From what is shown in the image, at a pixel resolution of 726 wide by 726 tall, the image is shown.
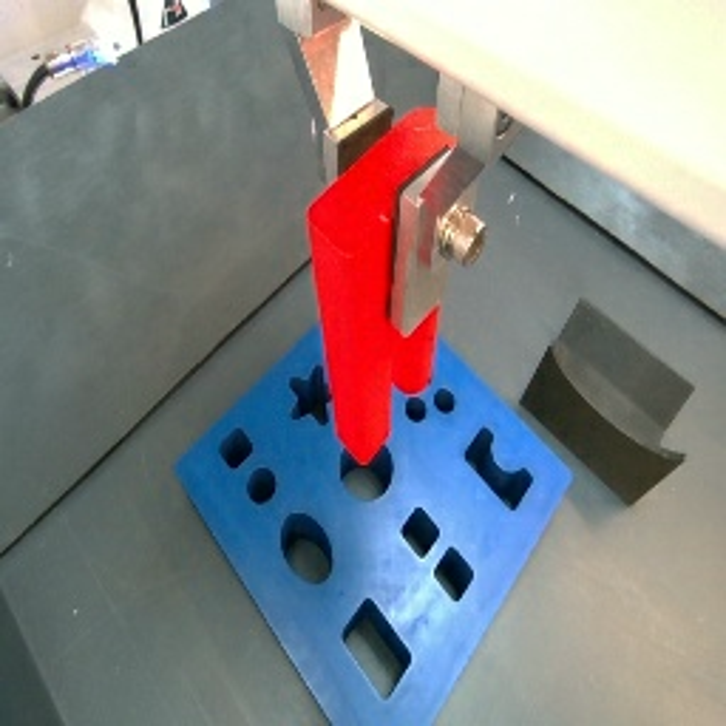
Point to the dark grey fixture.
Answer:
(608, 401)

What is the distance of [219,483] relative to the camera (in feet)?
1.126

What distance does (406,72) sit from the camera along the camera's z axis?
562 millimetres

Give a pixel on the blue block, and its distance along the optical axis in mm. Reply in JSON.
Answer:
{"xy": [313, 543], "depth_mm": 370}

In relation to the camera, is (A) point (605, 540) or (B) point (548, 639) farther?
(A) point (605, 540)

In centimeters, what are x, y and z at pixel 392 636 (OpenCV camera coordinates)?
(2.7, 14.5, 31.5)

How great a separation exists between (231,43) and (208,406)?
266 mm

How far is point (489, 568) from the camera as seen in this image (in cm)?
32.3

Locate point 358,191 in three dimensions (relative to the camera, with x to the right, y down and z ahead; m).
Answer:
(0.001, -0.038, 0.129)

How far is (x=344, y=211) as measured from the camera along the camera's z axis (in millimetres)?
127

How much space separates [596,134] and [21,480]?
0.433 metres

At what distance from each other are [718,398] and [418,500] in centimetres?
34.7

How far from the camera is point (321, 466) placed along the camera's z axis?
13.86 inches

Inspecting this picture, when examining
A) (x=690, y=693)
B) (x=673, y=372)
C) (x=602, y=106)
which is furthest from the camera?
(x=673, y=372)

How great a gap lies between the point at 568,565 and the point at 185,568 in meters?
0.321

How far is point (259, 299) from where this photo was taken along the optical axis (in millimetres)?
468

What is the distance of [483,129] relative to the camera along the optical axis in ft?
0.338

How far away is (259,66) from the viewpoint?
1.473 ft

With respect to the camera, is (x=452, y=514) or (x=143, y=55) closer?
(x=452, y=514)
